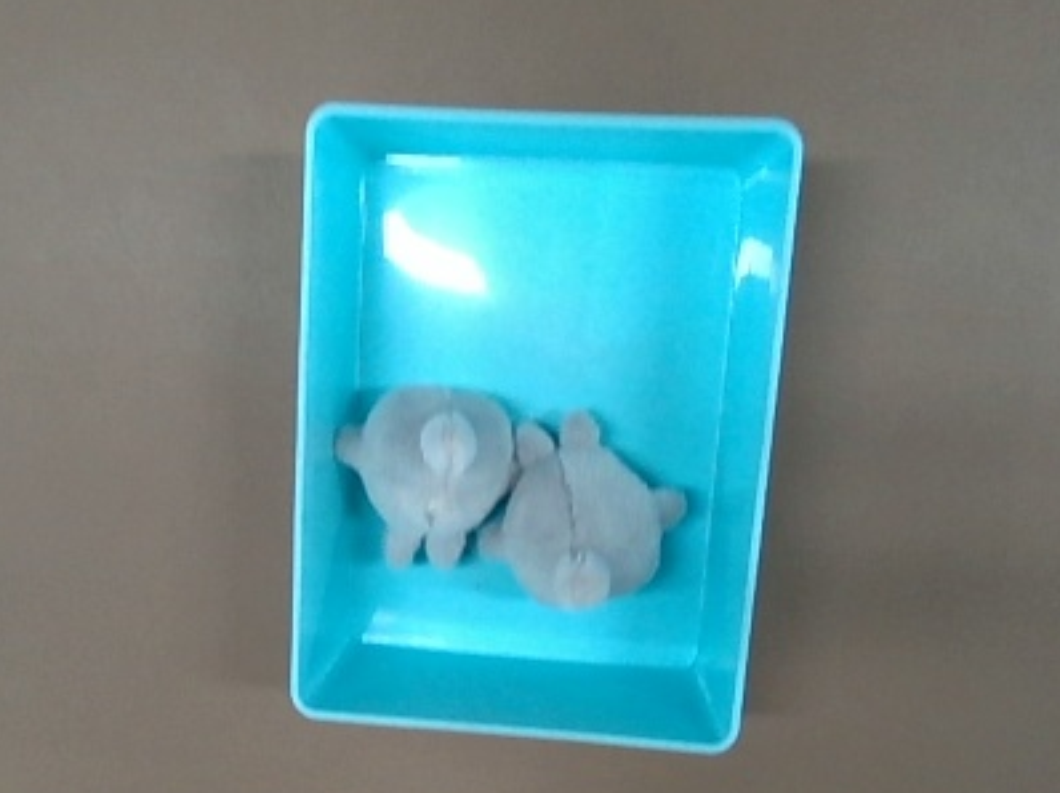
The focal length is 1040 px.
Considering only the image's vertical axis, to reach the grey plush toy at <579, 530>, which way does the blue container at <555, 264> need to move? down
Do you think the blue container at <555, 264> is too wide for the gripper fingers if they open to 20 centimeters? yes
